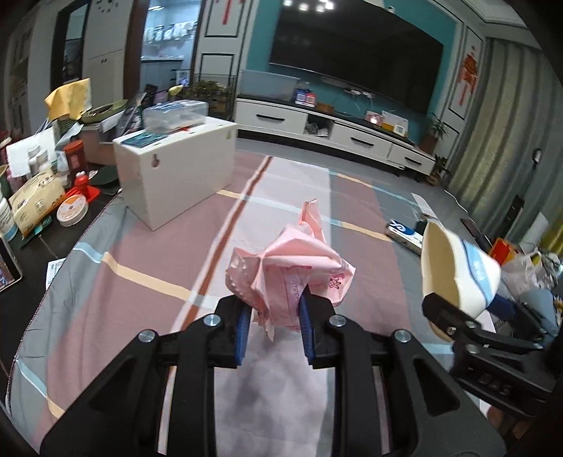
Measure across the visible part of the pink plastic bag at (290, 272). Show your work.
Real size ≈ 4.3 cm
Endpoints: (246, 302), (330, 247)
Apparent size = √((330 − 246)² + (302 − 247)²) = 100 px
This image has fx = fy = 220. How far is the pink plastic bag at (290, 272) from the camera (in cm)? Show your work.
Distance from the camera = focal length × real size / apparent size = 220 × 4.3 / 100 = 9.5 cm
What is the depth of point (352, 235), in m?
0.347
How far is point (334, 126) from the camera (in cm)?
165.7
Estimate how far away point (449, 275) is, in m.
0.108
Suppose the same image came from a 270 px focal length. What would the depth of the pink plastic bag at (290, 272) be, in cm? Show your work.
Distance from the camera = focal length × real size / apparent size = 270 × 4.3 / 100 = 11.6 cm
